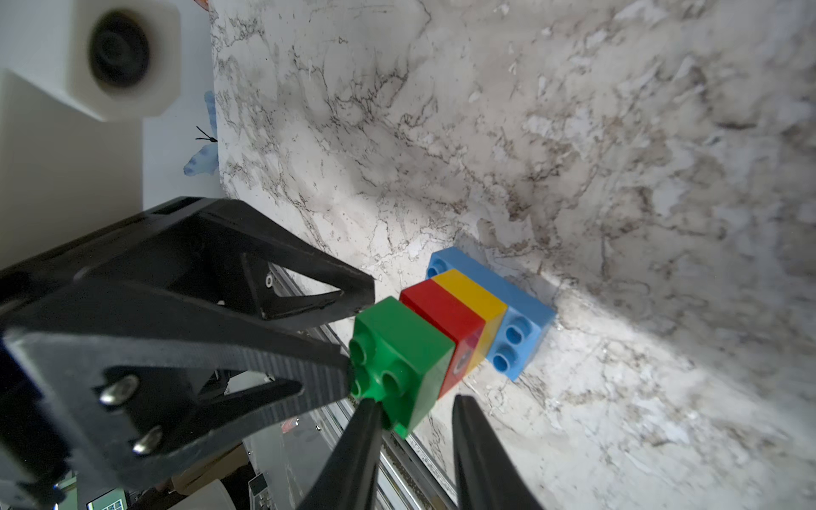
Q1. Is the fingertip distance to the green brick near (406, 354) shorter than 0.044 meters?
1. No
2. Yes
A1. 2

